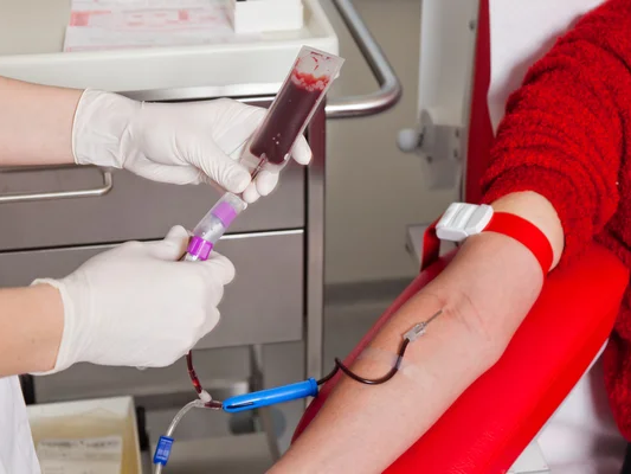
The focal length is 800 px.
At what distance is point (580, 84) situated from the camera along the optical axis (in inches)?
41.9

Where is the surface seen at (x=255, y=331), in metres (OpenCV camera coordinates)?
(-0.11, 0.17, 1.46)

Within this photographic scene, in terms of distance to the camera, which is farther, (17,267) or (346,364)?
(17,267)

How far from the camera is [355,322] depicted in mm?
2192

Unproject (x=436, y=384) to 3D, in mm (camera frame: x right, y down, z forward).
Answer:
(128, 156, 846)

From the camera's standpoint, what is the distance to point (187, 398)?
6.13 feet

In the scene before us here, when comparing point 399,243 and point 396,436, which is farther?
point 399,243

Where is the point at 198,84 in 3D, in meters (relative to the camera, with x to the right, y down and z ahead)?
(-0.18, -0.24, 1.25)

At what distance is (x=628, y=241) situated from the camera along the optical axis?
1.10 metres

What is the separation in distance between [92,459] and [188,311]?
2.36 feet

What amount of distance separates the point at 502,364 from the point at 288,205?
0.56m

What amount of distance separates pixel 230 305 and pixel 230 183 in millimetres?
528

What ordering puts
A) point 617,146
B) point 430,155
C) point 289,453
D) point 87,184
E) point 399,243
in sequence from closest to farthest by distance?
1. point 289,453
2. point 617,146
3. point 87,184
4. point 430,155
5. point 399,243

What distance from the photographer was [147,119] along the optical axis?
40.0 inches

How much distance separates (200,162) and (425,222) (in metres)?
1.52

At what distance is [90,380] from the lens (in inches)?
75.3

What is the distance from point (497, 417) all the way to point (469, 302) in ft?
0.50

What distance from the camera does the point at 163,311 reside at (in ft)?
2.72

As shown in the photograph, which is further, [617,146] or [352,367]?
[617,146]

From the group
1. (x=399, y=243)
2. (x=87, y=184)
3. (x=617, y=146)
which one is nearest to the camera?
(x=617, y=146)

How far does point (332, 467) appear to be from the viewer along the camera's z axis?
78 centimetres

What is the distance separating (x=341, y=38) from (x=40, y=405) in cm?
113

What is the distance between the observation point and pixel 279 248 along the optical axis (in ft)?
4.54
